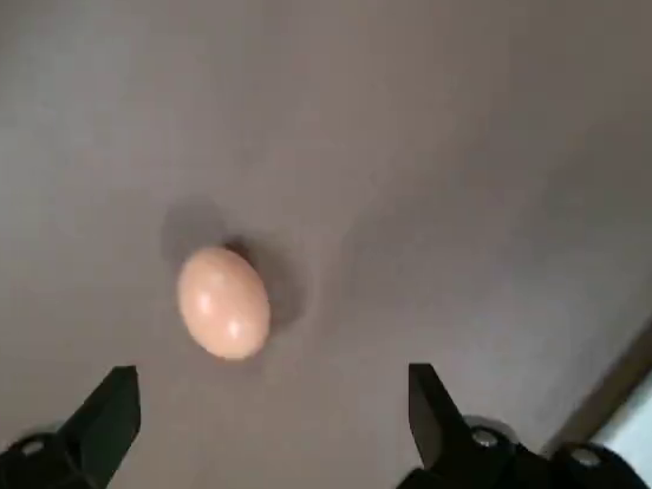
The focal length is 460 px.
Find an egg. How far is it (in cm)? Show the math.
Location: (223, 302)
Edges: (223, 248), (223, 357)
Apparent span = 357 - 248 = 109 px
Physical span ~ 5.4 cm
Distance = focal length * physical span / apparent span = 460 * 5.4 / 109 = 22.8 cm
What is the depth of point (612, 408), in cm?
26.6
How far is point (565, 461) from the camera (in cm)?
8.9
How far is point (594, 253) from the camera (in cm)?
24.7
